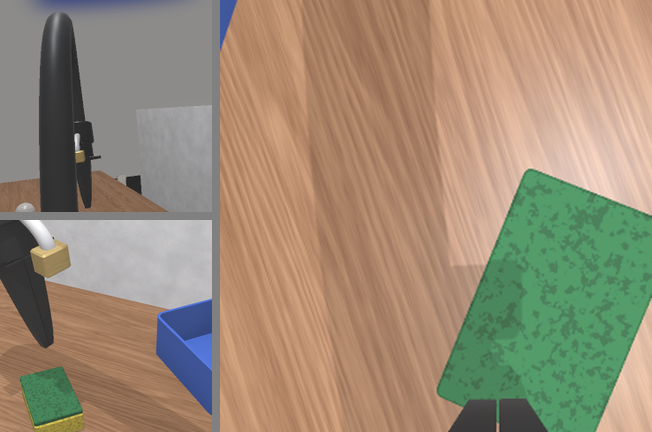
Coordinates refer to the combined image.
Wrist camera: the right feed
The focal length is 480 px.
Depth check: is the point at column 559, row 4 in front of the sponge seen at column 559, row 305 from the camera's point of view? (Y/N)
N
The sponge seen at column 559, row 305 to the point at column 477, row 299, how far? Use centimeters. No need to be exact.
3 centimeters
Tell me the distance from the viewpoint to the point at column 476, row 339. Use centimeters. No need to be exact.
16 centimeters
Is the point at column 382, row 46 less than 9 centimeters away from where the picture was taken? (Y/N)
N
